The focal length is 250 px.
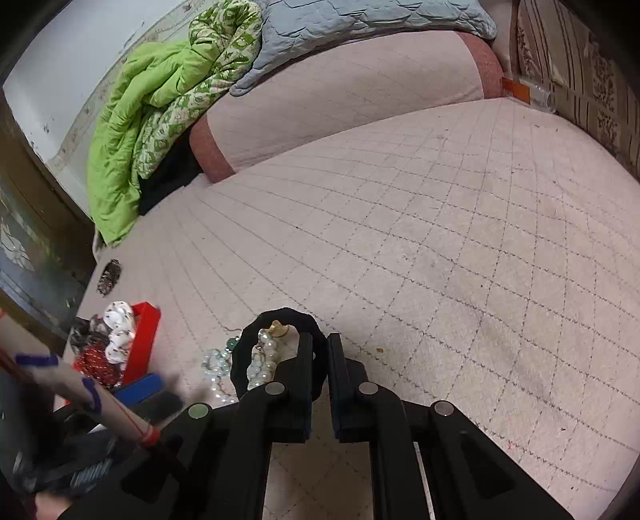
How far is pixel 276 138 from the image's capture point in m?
0.473

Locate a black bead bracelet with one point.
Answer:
(279, 315)

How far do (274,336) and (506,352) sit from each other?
181mm

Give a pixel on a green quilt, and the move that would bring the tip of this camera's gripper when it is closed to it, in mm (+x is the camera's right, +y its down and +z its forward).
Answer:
(159, 107), offset (-441, -511, 335)

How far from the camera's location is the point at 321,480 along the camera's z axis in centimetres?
11.8

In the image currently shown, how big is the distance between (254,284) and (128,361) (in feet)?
0.608

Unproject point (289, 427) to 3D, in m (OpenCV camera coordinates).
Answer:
(-0.008, 0.046, 0.064)

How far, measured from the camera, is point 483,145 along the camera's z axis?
247 millimetres

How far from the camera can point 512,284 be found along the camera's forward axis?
14.5 cm

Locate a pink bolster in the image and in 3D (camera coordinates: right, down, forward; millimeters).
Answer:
[343, 95], at (57, -369, 401)

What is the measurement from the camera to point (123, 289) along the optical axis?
0.399 m

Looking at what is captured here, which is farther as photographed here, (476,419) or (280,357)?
(280,357)

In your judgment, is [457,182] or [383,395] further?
[457,182]

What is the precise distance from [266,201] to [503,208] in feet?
1.021

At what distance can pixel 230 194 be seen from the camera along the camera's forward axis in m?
0.433

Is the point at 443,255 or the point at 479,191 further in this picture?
the point at 479,191

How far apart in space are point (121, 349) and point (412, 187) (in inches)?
15.99

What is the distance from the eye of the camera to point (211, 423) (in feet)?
0.198

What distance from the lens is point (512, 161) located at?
21.1 centimetres

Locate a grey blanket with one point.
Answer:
[360,20]

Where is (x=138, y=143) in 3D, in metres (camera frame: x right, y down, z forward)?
(-0.526, -0.394, 0.507)
